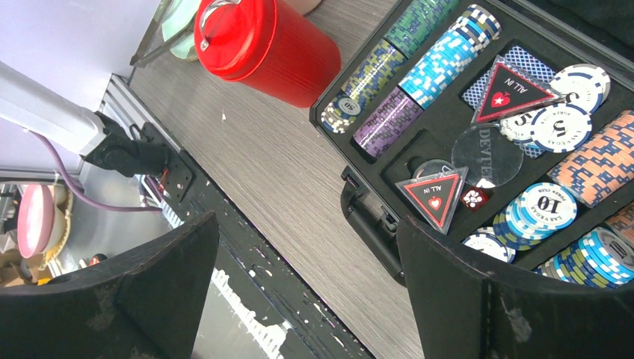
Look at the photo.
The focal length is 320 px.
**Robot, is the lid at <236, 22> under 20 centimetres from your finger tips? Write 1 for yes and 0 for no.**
0

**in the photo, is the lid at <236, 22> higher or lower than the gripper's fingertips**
higher

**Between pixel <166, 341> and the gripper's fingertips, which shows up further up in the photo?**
the gripper's fingertips

